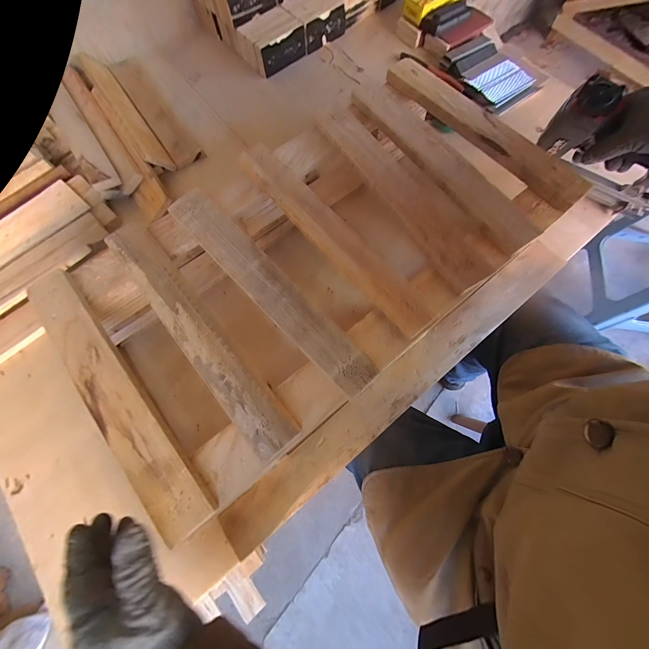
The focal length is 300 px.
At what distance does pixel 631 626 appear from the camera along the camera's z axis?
13.1 centimetres

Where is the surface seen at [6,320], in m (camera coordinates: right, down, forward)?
(-0.520, -0.007, 0.485)

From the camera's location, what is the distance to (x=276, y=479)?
0.392 m

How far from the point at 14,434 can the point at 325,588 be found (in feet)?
2.754

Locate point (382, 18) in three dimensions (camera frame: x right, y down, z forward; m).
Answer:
(0.134, -0.711, 0.690)

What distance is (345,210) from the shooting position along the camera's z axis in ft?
1.792

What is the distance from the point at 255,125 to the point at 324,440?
0.629m

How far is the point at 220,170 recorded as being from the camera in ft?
1.921

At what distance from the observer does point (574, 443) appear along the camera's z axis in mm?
238

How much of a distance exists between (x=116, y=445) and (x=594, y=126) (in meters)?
0.722

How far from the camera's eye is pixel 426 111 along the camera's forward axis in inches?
18.66

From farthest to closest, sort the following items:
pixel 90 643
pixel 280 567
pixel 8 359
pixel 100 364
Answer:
1. pixel 280 567
2. pixel 8 359
3. pixel 100 364
4. pixel 90 643

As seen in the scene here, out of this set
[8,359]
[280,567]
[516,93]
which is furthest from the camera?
[280,567]

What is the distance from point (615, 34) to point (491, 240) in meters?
1.914

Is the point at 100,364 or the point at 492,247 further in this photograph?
the point at 492,247

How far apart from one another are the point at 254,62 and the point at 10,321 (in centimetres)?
69.1

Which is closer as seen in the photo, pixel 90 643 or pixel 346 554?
pixel 90 643

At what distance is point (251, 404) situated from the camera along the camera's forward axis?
0.311m

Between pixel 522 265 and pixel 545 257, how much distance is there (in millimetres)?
50

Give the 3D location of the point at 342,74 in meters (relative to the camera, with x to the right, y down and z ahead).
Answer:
(0.041, -0.552, 0.656)

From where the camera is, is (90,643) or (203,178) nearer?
(90,643)

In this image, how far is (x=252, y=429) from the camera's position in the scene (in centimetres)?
30.2

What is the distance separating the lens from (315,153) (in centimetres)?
44.6
